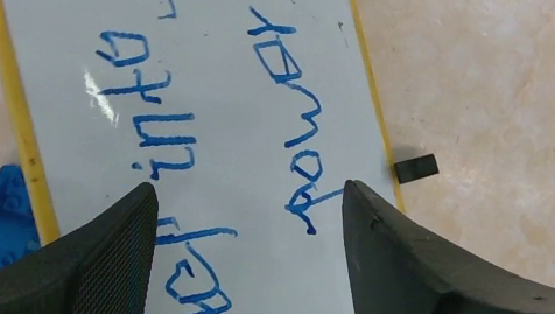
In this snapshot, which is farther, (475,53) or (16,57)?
(475,53)

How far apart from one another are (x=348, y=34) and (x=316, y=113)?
2.40 inches

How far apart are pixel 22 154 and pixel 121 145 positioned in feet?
0.123

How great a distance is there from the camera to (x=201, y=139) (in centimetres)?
22.1

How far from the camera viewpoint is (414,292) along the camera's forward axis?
85 millimetres

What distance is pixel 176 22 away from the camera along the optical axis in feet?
0.716

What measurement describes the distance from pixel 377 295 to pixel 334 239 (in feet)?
0.546

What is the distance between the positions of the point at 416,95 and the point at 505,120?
0.193ft

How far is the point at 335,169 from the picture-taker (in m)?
0.281

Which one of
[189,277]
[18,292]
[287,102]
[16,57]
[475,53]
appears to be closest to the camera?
[18,292]

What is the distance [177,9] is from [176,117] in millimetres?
49

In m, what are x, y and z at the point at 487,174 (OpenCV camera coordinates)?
(0.137, 0.011, 0.338)

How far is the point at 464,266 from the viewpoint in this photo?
0.303 ft

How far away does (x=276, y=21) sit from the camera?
0.858 feet

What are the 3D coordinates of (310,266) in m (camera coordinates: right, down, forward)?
(0.016, 0.055, 0.260)

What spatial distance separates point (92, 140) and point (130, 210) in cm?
8.3

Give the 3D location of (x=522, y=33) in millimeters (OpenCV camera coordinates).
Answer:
(158, -80, 328)

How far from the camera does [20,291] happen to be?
0.069m

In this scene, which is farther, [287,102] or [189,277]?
[287,102]

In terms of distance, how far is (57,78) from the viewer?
0.180 m

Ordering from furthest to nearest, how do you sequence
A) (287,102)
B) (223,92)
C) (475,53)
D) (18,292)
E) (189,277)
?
(475,53)
(287,102)
(223,92)
(189,277)
(18,292)

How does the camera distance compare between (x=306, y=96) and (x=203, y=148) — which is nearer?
(x=203, y=148)

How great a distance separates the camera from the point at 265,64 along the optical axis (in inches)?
9.93
